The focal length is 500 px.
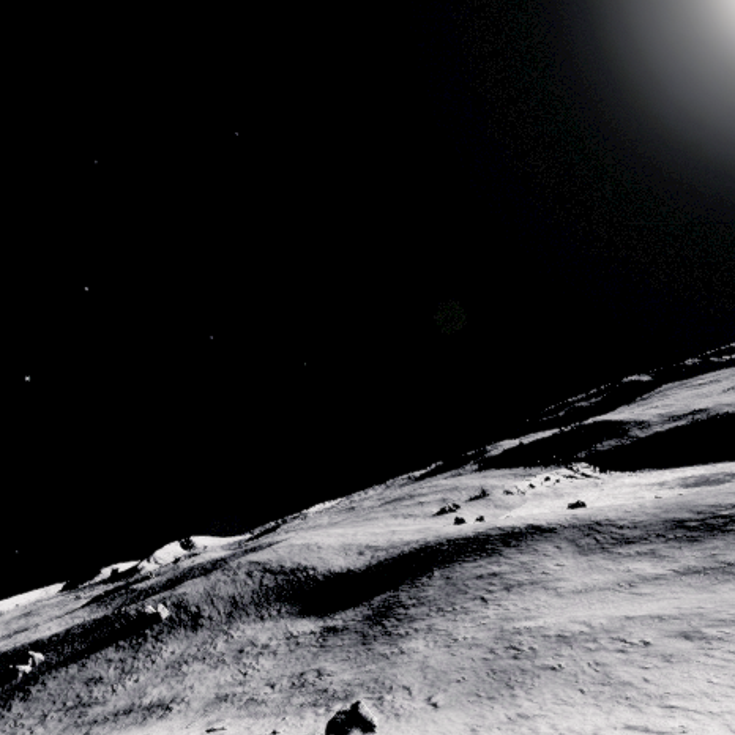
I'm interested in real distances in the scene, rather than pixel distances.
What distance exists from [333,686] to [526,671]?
63.2 ft

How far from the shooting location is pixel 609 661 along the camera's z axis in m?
30.2

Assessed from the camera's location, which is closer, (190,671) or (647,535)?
(647,535)

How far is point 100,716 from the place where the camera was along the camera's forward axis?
58.6 m

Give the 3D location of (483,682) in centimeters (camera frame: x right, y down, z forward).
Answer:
(789, 2182, 3255)

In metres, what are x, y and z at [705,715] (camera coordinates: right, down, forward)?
(14.93, 15.61, 21.20)

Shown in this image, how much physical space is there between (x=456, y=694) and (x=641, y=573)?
94.8 ft

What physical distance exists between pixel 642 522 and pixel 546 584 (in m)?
21.9

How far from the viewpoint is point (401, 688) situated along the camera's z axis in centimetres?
3601

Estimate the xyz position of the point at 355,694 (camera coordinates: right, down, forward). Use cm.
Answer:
(-96, 2672, 3801)

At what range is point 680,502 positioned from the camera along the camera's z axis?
71.3 m

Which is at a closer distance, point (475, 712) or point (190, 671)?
point (475, 712)

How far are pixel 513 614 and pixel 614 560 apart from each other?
59.1 ft

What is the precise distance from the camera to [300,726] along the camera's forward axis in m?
33.7

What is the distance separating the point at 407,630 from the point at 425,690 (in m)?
18.8

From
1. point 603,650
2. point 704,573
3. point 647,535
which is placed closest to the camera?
point 603,650

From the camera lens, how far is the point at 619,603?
42817 millimetres

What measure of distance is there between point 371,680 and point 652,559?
34.3 meters

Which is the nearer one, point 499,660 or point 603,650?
point 603,650

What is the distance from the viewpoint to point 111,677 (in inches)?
2834

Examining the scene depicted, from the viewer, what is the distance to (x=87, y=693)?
6817 centimetres

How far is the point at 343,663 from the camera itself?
1961 inches

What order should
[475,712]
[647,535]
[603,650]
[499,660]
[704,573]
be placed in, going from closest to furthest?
[475,712] → [603,650] → [499,660] → [704,573] → [647,535]
